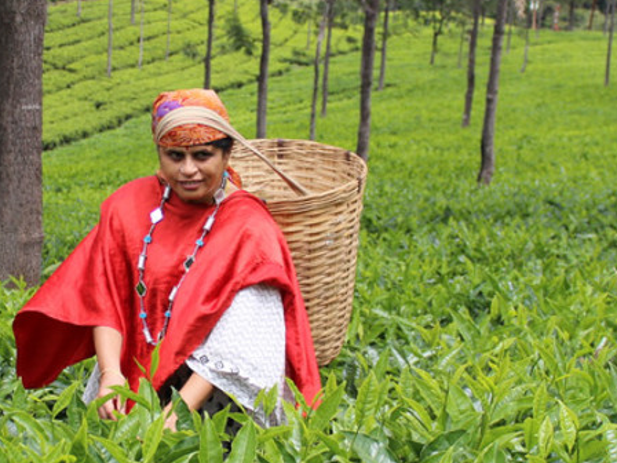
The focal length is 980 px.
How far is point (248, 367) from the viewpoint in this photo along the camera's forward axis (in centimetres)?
258

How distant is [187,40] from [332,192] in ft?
174

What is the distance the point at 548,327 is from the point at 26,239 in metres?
3.46

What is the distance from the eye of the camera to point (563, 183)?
12795mm

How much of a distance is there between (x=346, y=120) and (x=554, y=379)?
99.7 feet

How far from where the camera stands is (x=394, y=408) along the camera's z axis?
257cm

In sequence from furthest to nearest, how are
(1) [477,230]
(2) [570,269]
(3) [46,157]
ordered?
1. (3) [46,157]
2. (1) [477,230]
3. (2) [570,269]

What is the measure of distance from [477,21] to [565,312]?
24317 millimetres

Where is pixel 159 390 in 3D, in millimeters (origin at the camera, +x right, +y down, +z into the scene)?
(-421, 448, 2730)

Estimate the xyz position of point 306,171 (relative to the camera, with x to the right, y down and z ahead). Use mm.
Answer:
(-14, -219, 3612)

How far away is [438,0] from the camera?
32558 millimetres

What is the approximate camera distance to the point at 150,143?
30.1 metres

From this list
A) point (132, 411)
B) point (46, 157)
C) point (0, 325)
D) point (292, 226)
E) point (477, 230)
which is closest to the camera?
point (132, 411)

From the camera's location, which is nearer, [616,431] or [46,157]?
[616,431]

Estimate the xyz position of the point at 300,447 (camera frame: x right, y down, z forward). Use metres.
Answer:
(-0.02, 0.49, 2.27)

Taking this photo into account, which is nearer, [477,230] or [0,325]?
[0,325]

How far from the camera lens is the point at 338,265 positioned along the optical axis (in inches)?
120

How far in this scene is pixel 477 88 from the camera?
3948cm

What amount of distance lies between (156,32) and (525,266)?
5164cm

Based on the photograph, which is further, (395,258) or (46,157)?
(46,157)

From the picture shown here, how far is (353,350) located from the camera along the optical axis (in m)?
3.78

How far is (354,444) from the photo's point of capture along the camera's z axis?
226 centimetres

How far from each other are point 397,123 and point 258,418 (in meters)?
29.1
